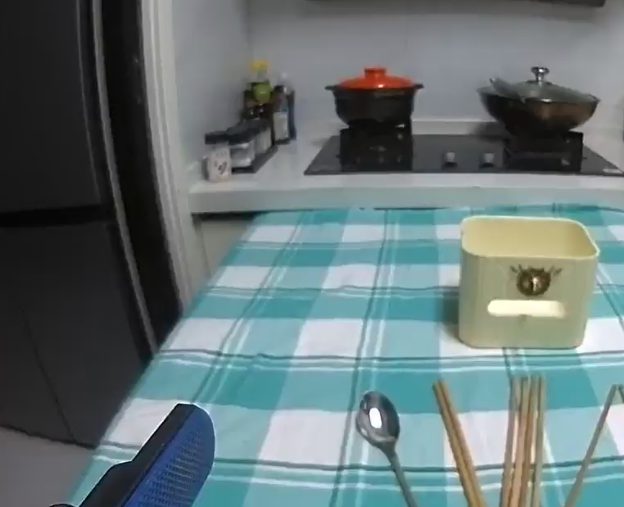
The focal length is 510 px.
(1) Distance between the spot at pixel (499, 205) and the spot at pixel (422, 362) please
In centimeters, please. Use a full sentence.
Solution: The 3D distance between the spot at pixel (499, 205) and the spot at pixel (422, 362) comes to 53.6 cm.
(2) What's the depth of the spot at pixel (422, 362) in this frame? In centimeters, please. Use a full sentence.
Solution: Along the camera's viewing axis, the spot at pixel (422, 362) is 56.4 cm out.
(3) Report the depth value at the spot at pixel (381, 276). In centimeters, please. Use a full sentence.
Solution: The camera sees the spot at pixel (381, 276) at a depth of 76.9 cm.
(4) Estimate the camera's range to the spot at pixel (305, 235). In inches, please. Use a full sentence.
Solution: Seen from the camera, the spot at pixel (305, 235) lies at a depth of 37.2 in.
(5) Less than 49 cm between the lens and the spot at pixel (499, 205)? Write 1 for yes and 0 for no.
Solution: 0
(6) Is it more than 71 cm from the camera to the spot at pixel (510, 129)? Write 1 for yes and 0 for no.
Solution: 1
